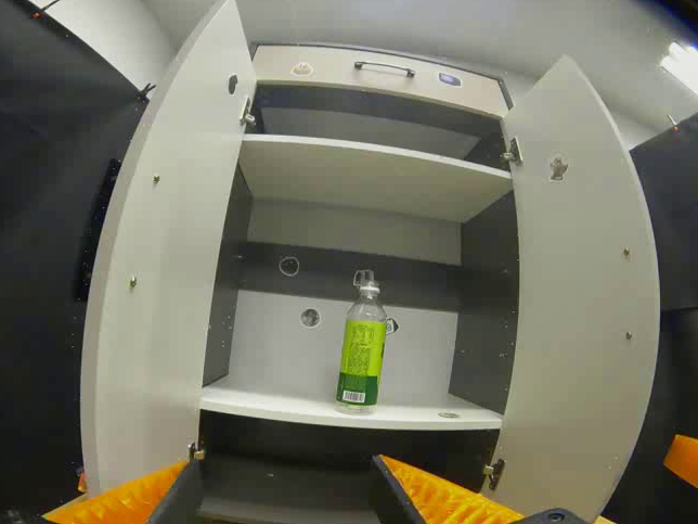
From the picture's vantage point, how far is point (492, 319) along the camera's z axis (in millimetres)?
578

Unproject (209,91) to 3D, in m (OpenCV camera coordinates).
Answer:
(-0.131, -0.205, 0.300)

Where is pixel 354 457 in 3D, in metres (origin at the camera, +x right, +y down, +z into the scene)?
(0.026, 0.464, 0.638)

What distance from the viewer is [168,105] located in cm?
21.4

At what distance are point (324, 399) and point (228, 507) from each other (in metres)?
0.260

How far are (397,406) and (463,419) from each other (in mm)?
124

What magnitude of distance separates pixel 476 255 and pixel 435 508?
0.647 meters

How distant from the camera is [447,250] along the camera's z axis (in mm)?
757

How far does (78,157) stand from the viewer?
2.579ft

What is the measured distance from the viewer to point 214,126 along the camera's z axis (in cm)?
33.7

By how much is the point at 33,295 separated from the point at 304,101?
83.9 centimetres

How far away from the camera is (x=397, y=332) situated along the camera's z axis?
70.7cm

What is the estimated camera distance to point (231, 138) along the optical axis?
416mm

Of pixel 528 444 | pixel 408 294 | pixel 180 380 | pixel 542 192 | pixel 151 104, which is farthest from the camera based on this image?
pixel 408 294

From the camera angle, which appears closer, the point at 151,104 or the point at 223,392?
the point at 151,104

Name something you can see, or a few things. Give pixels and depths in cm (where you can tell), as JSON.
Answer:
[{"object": "clear bottle", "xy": [362, 346]}, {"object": "cabinet", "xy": [356, 176], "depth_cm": 59.8}]

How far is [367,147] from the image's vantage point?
0.516 m

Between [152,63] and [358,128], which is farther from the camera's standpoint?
[152,63]
